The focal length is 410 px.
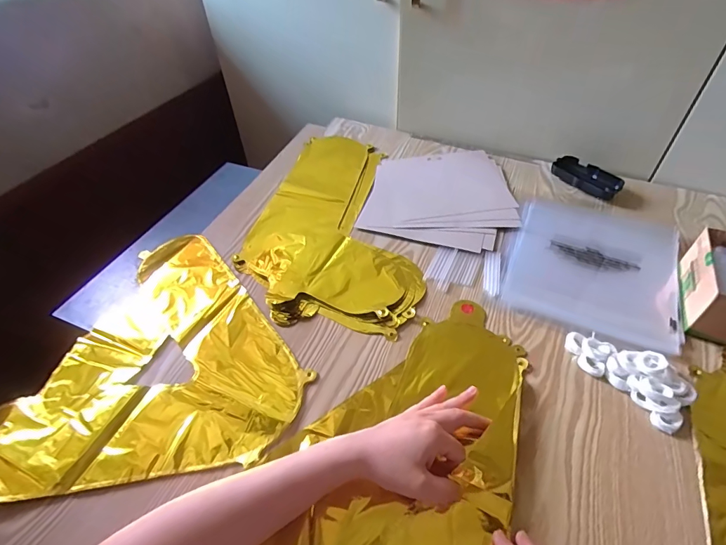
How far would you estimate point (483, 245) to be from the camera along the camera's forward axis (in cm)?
60.1

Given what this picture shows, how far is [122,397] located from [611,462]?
0.519 meters

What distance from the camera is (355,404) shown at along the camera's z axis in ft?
1.454

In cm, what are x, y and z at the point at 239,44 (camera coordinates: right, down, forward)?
(-31.7, -58.6, 105.4)

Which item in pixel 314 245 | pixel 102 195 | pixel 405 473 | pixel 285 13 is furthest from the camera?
pixel 285 13

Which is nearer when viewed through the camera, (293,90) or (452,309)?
(452,309)

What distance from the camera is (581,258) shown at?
57.7 cm

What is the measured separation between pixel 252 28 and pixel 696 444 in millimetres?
1210

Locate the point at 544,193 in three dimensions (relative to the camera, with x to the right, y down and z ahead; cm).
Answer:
(30.4, -13.2, 68.6)

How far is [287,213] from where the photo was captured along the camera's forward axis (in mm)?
668

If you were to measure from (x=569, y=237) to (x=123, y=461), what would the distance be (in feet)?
2.058

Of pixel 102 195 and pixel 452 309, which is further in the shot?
pixel 102 195

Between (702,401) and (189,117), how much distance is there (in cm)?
112.0

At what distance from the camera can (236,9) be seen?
39.72 inches

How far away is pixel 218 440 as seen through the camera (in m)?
0.420

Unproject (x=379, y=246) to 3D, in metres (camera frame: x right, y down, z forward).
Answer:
(0.025, -0.038, 0.614)

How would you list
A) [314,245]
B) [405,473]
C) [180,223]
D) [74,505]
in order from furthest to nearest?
[180,223] → [314,245] → [74,505] → [405,473]

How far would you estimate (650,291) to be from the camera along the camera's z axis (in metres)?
0.530

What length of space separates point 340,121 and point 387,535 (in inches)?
29.51

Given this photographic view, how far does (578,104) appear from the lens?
85.3cm

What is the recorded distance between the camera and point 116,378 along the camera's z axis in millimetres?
470

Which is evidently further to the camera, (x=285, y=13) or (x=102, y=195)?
(x=285, y=13)

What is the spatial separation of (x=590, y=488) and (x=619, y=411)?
9.2cm
